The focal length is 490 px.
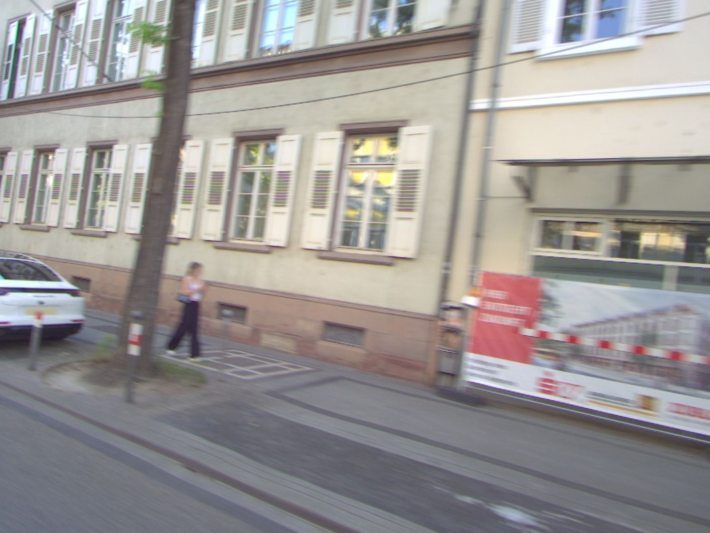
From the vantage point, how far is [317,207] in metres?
10.1

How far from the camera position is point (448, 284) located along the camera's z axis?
8.71 meters

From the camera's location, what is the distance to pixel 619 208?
7.68m

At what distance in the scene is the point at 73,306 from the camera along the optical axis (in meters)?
7.38

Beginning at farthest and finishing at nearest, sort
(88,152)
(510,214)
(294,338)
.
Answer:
(88,152) → (294,338) → (510,214)

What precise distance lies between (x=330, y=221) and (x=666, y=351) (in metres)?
5.94

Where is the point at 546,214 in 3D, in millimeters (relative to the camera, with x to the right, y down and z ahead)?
(3102, -802, 8280)

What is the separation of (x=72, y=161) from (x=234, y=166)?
20.9 ft

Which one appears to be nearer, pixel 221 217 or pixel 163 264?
pixel 163 264

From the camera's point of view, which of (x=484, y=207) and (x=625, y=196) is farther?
(x=484, y=207)

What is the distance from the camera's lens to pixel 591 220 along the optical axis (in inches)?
314

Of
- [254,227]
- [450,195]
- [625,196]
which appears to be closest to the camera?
[625,196]

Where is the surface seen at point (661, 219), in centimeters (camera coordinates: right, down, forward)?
(448, -65, 758)

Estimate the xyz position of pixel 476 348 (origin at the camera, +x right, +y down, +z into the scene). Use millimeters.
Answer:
(1919, 1265, 7894)

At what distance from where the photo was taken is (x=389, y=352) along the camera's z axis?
353 inches

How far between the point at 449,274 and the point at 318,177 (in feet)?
11.1

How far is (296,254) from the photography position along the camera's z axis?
10.2 meters

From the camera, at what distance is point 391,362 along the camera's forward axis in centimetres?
892

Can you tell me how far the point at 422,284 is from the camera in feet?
29.3

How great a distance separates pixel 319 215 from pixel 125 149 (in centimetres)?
671

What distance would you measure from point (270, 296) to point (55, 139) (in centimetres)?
987

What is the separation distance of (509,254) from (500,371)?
74.0 inches

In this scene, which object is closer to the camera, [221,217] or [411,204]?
[411,204]
